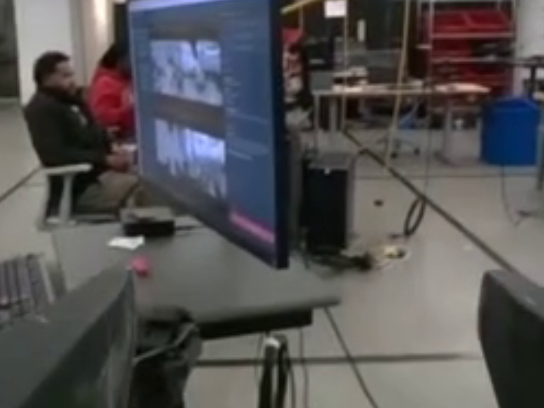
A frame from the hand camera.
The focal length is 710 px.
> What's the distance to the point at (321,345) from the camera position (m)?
About 3.24 m.
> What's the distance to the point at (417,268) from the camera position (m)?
About 4.16 m.
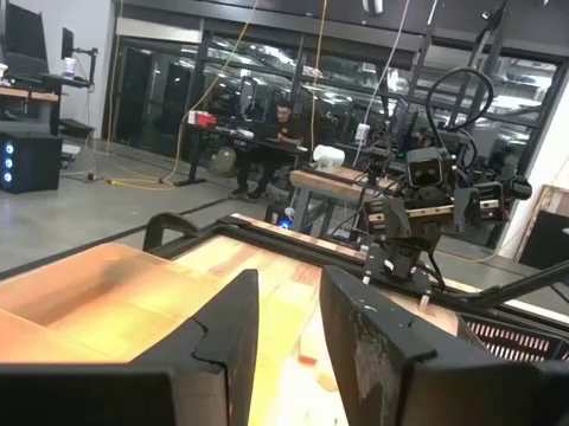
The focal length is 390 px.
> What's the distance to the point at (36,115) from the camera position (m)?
About 3.59 m.
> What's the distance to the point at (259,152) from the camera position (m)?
About 4.79 m.
